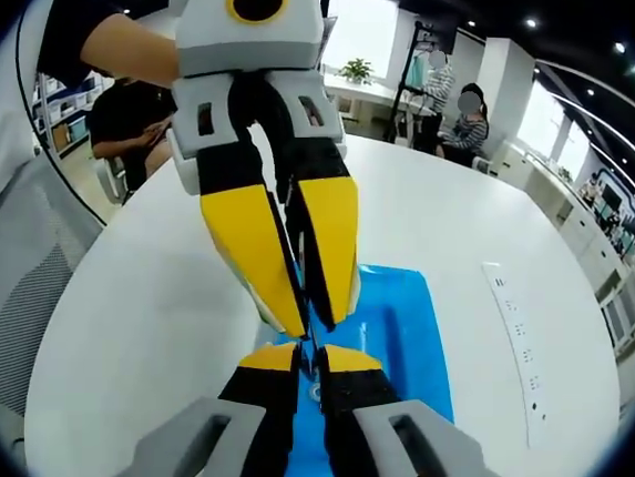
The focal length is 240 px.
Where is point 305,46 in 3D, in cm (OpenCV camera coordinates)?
(-0.6, -10.0, 9.1)

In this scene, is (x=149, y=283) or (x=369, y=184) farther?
(x=369, y=184)

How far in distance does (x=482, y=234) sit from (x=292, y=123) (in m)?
0.422

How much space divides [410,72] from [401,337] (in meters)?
1.847

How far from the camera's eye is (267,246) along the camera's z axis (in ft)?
0.207

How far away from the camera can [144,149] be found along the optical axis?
67.0 cm

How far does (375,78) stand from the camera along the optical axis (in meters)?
3.290

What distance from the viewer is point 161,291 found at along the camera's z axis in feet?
0.641

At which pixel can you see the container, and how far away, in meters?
(405, 334), 0.194 meters

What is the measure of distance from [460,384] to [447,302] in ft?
0.334

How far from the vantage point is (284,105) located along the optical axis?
0.093 metres

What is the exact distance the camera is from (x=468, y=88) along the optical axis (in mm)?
1390

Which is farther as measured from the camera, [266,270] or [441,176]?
[441,176]

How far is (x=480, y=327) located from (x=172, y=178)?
51.2cm

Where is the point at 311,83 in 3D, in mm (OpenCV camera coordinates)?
(-2, -81, 104)

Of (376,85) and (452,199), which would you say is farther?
(376,85)

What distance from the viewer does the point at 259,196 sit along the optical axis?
0.222 feet

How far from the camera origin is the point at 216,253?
244 mm
